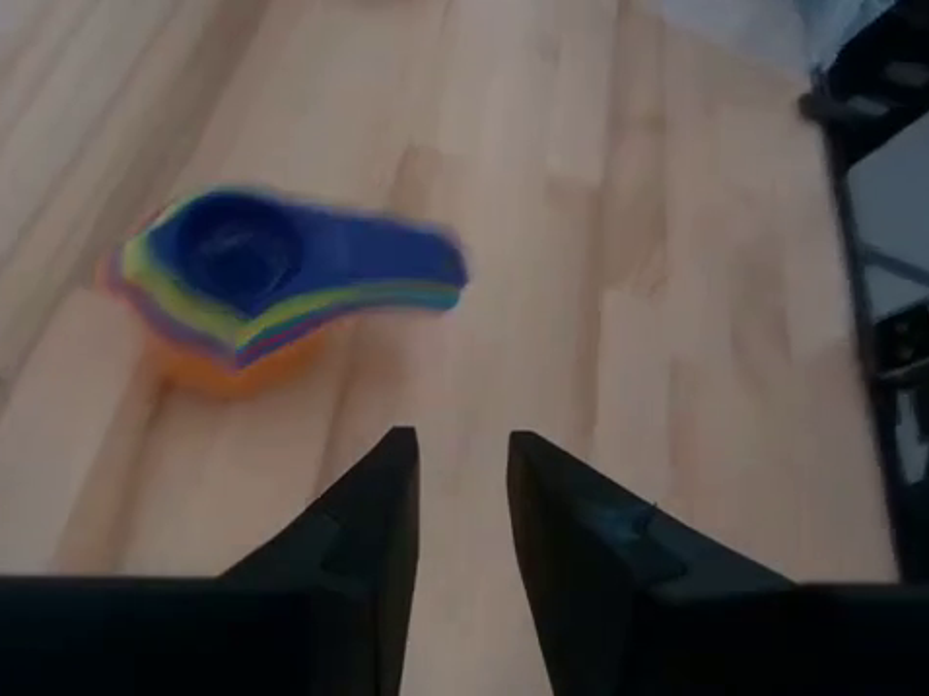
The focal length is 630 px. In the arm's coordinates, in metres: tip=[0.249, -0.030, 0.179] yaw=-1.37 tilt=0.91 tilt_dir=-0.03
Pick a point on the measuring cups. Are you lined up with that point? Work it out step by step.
Measuring cups: pixel (269, 282)
Where the gripper would land if lowered straight down: (319, 617)
Error right in the image ≈ -0.039 m
Error up in the image ≈ 0.114 m
Image right, in the arm's axes = (cos(yaw), sin(yaw)) = (cos(-1.37), sin(-1.37)) = (0.199, -0.980)
Image up, in the arm's axes = (-sin(yaw), cos(yaw)) = (0.980, 0.199)
Move = error right × image right + error up × image up = -0.039 × (0.199, -0.980) + 0.114 × (0.980, 0.199) = (0.104, 0.061) m
New position = tip + move = (0.249, -0.030) + (0.104, 0.061) = (0.353, 0.031) m
Distance to move = √(0.104² + 0.061²) = 0.121 m
Lined up (within 0.02 m)? 0.121 ≥ 0.02, so no
